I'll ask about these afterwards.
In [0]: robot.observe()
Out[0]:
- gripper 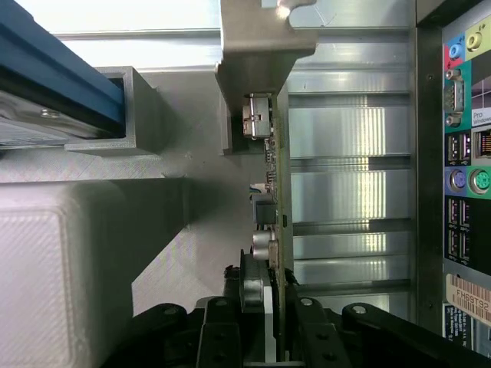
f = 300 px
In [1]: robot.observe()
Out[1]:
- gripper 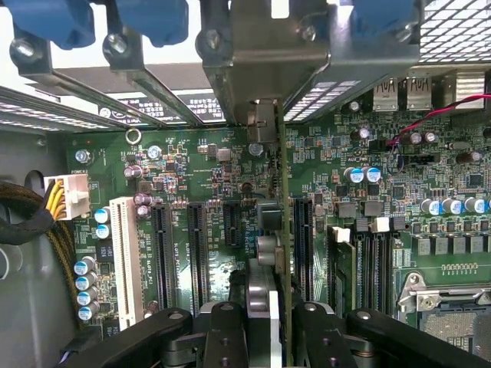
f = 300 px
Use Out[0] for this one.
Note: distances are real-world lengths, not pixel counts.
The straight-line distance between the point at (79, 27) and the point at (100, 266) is 0.191 m.
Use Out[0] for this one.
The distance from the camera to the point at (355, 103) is 0.187 m.
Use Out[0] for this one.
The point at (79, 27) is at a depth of 0.180 m.
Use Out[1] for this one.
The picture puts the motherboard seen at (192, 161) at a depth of 0.175 m.
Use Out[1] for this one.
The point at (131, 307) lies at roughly 0.169 m from the camera.
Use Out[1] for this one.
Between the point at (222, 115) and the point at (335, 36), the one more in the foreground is the point at (335, 36).
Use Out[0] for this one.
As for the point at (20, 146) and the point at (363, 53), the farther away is the point at (363, 53).
